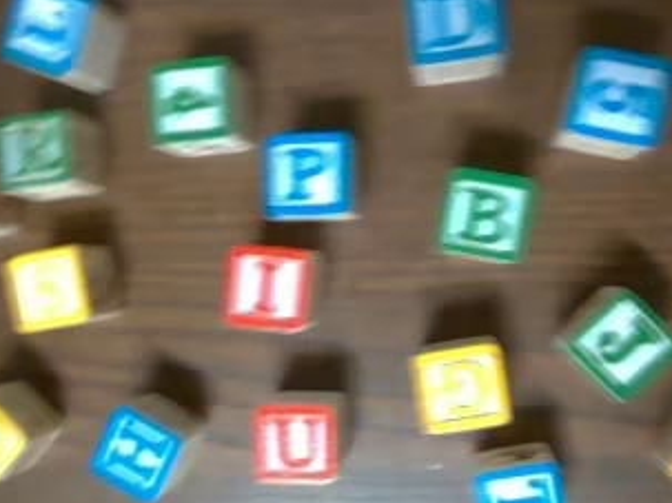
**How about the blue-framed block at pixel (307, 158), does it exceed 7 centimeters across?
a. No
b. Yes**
a.

